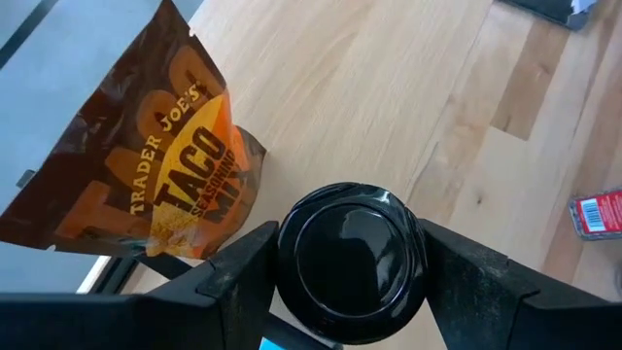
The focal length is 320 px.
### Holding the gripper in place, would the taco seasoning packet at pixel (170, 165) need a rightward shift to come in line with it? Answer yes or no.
yes

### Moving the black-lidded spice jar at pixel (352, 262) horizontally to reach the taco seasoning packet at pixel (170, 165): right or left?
left

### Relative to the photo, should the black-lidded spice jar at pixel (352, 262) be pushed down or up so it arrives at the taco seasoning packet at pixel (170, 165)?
up

